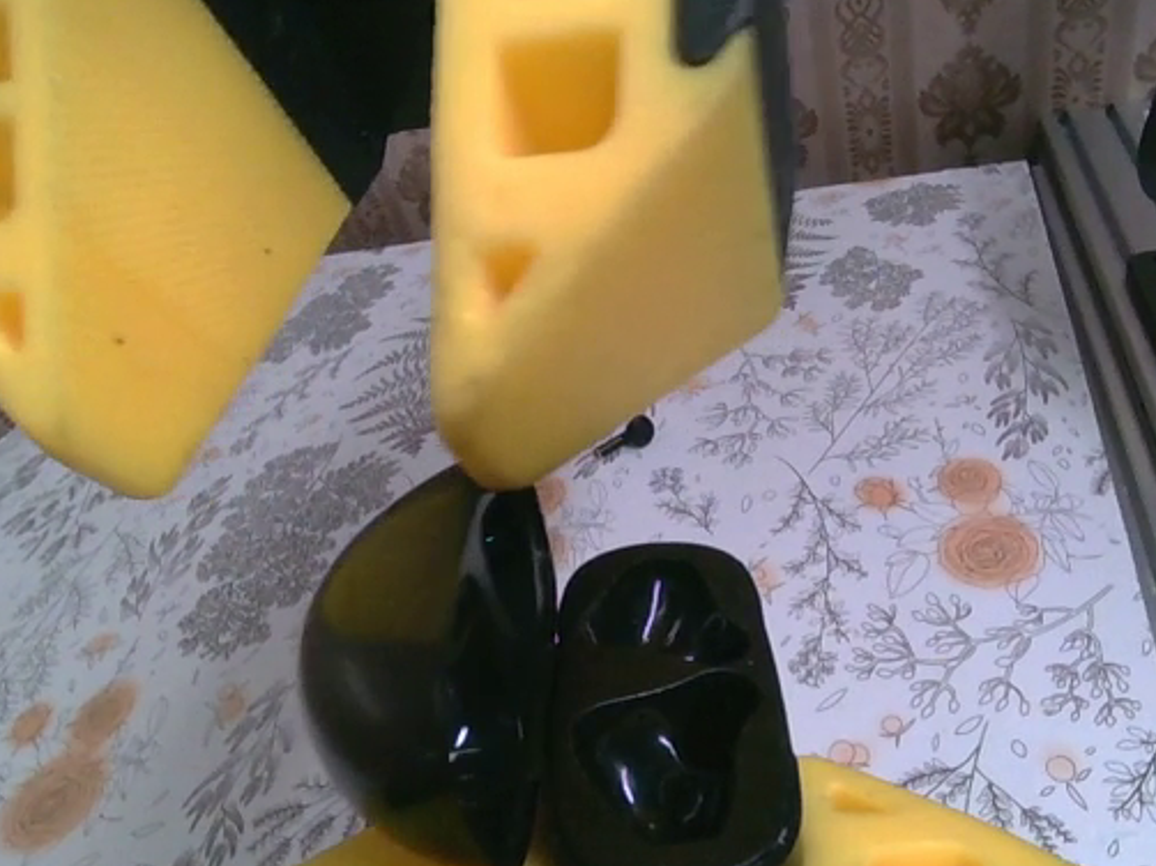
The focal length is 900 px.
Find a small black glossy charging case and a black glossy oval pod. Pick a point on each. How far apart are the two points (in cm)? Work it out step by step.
Small black glossy charging case: pixel (491, 717), depth ≈ 6.4 cm
Black glossy oval pod: pixel (675, 775), depth ≈ 7.3 cm
Difference across the image ≈ 1.5 cm
Depth difference = 7.3 − 6.4 = 0.9 cm
Total distance = √(difference across the image² + depth difference²) = √(1.5² + 0.9²) = 1.7 cm
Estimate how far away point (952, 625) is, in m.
0.336
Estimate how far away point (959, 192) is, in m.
0.577
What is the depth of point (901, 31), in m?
0.607
